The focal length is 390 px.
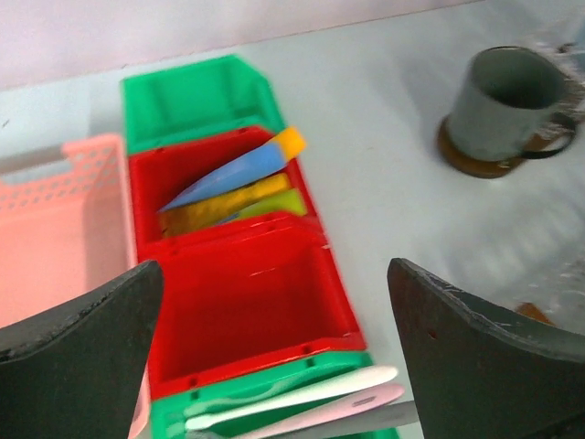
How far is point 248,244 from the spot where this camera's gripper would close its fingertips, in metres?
0.209

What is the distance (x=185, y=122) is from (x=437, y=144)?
1.053 ft

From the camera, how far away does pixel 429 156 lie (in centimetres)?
48.8

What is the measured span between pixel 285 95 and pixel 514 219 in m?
0.327

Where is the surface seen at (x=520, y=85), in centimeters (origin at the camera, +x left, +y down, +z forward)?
(-24.3, -14.3, 42.5)

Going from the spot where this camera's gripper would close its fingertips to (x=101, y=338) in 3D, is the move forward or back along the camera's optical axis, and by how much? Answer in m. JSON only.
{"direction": "back", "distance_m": 0.052}

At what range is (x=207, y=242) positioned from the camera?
0.345 meters

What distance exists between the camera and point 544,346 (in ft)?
0.227

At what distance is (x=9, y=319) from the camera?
391 millimetres

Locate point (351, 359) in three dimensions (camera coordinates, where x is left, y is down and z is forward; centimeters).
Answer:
(-4.6, 11.1, 31.3)

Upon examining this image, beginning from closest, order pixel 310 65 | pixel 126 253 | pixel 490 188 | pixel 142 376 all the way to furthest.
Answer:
pixel 142 376 → pixel 126 253 → pixel 490 188 → pixel 310 65

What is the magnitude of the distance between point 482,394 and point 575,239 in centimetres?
43.3

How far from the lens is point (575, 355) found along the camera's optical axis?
6.0 centimetres

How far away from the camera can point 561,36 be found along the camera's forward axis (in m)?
0.435

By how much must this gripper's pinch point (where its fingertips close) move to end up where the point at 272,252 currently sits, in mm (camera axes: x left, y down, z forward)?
(12, 13, 233)

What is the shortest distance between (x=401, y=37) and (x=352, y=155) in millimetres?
247

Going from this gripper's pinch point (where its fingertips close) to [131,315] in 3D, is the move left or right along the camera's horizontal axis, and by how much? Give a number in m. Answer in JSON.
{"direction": "left", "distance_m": 0.041}

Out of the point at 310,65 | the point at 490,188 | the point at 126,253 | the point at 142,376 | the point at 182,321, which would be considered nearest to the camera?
the point at 142,376

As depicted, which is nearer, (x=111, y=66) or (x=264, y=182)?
(x=264, y=182)

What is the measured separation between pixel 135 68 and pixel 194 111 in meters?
0.164

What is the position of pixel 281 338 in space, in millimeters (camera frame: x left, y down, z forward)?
(10, 115, 377)

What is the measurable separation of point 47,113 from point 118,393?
22.50 inches

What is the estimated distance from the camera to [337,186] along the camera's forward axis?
1.541 feet

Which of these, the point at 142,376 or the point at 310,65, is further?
the point at 310,65

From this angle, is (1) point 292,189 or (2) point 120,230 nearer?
(1) point 292,189

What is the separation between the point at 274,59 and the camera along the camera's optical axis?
0.590 m

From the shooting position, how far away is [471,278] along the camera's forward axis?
0.407 meters
